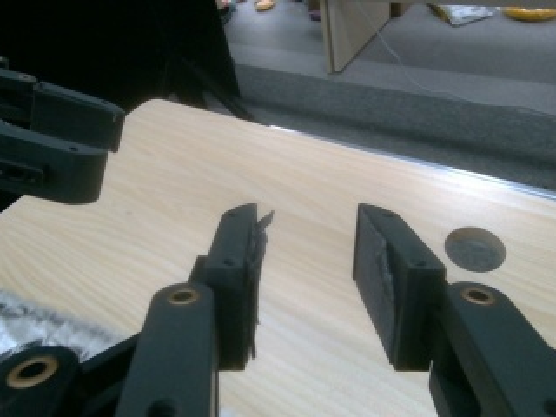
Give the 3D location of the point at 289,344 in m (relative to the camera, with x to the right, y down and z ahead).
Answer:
(0.009, 0.113, 0.311)

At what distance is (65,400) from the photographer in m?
0.050

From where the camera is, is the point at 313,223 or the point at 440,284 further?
the point at 313,223

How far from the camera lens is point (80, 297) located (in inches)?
15.13

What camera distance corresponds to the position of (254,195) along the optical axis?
1.426 ft

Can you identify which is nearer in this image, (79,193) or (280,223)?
(79,193)

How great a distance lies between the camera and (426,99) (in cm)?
148.2

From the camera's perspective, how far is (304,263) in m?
0.361

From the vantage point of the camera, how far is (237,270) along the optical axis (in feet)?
0.244

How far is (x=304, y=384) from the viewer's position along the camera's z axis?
28.8 centimetres

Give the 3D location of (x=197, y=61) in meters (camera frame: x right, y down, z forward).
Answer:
(-0.314, -0.571, 1.459)

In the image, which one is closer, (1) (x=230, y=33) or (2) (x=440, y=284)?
(2) (x=440, y=284)

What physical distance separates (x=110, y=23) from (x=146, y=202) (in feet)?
3.323

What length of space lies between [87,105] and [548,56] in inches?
73.23

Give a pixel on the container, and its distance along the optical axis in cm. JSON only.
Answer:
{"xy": [9, 327], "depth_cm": 13.9}

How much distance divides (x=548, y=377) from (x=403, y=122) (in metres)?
1.478

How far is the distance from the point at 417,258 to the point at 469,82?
1676 mm

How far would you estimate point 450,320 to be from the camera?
69 millimetres
